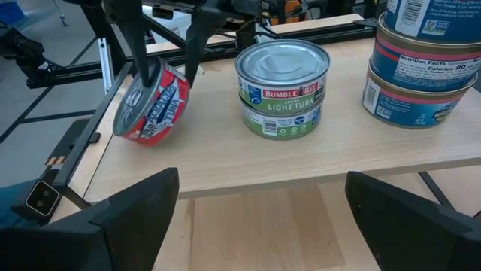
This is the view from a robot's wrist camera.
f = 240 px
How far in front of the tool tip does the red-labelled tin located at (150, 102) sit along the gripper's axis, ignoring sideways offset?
0.112 meters.
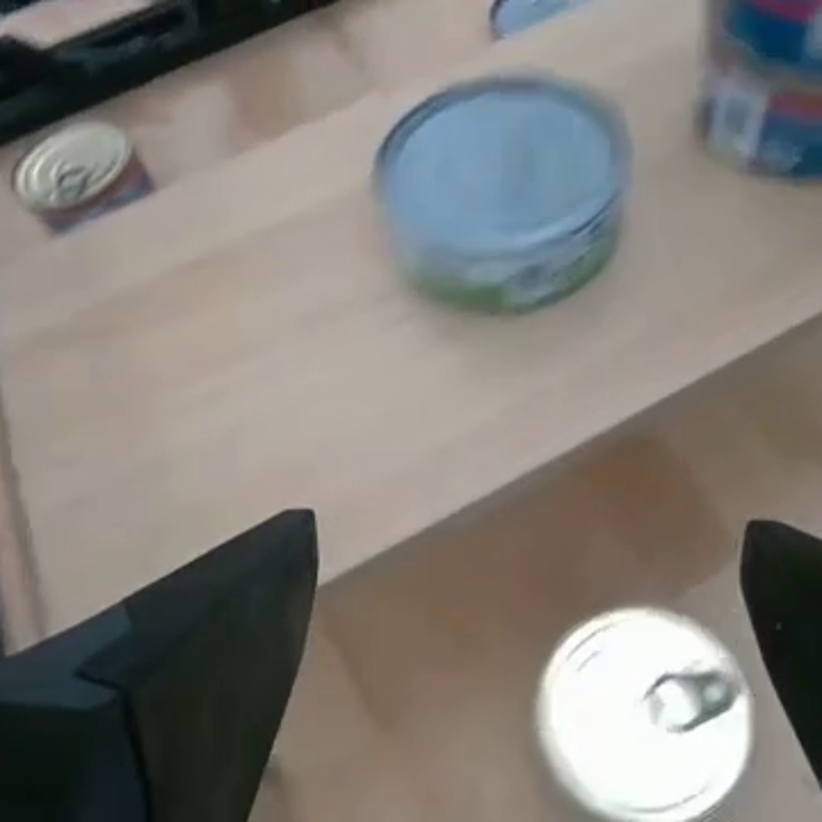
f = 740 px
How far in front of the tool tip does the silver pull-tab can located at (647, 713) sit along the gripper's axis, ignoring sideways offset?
0.135 meters.
